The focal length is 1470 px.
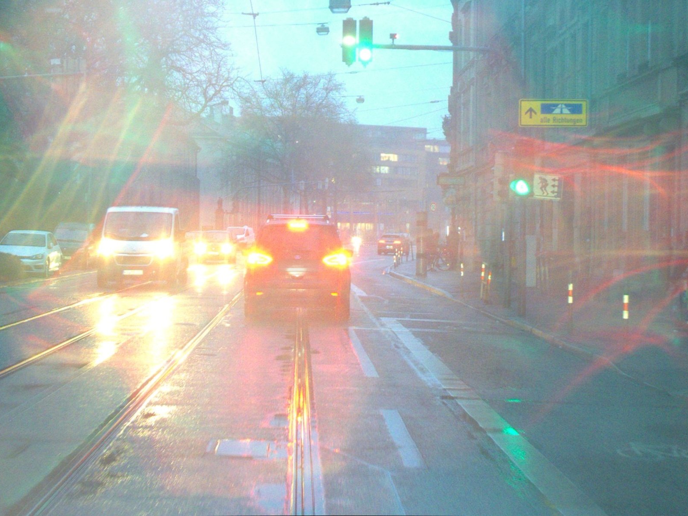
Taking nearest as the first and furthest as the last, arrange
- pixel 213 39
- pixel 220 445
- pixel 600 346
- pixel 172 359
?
1. pixel 220 445
2. pixel 172 359
3. pixel 600 346
4. pixel 213 39

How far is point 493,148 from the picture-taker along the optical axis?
94.5 ft

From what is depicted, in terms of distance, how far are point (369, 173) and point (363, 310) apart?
4977 mm

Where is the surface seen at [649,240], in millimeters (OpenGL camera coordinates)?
(6087, 348, -29487)

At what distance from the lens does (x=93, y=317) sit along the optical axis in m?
24.5

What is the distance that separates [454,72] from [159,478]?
805 inches

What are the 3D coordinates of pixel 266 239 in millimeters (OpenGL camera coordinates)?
(-1285, 302, -24535)

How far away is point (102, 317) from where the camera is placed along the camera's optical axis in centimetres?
2456

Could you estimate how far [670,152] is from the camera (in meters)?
28.2

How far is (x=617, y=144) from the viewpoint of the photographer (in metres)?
32.2

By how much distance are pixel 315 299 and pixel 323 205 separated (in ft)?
5.10

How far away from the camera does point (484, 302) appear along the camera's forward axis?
28.9m

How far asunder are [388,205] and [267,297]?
529cm

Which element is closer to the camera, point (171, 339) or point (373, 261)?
point (171, 339)

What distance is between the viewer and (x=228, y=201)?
24410 millimetres

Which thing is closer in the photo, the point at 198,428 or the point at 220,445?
the point at 220,445

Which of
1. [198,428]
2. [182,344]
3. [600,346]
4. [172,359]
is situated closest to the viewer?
[198,428]

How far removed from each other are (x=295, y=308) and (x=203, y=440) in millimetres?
13923

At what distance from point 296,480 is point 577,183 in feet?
84.8

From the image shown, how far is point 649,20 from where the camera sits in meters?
28.2

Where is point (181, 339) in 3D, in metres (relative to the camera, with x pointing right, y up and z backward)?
(-2.24, -1.11, -20.27)

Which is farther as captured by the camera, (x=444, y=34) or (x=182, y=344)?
(x=444, y=34)

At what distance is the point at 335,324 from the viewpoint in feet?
80.9
